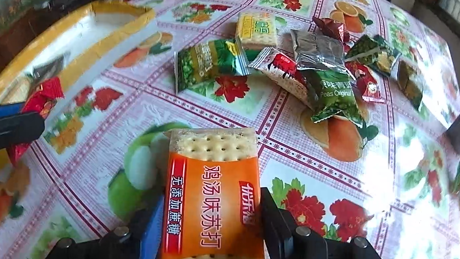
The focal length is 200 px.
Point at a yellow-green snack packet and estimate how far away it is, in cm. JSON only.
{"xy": [200, 62], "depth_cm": 17.4}
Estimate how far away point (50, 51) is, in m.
0.26
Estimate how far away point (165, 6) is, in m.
0.32
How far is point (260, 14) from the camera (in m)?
0.23
